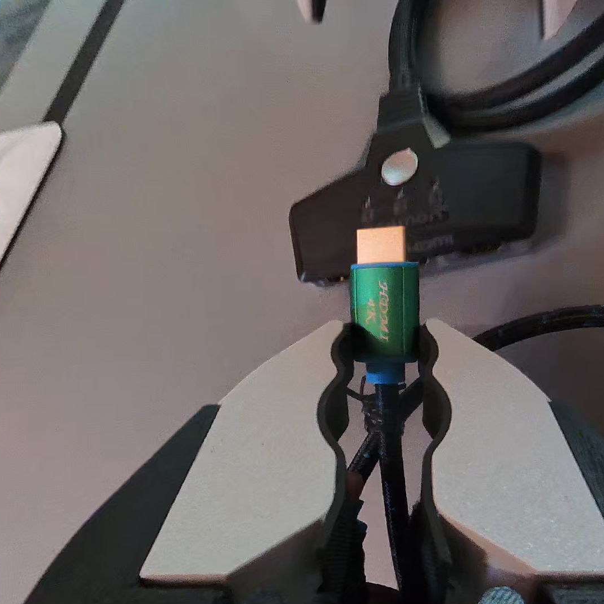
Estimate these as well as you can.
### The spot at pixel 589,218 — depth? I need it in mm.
Approx. 147 millimeters

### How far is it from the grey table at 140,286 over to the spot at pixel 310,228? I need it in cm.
Approx. 14.6 centimeters

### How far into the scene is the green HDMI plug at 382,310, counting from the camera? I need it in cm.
Approx. 11.9 centimeters

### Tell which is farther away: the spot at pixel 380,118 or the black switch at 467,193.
The spot at pixel 380,118

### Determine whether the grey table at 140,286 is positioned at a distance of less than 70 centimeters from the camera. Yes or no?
Yes

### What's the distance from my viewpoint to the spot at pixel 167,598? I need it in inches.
Approx. 2.4 inches

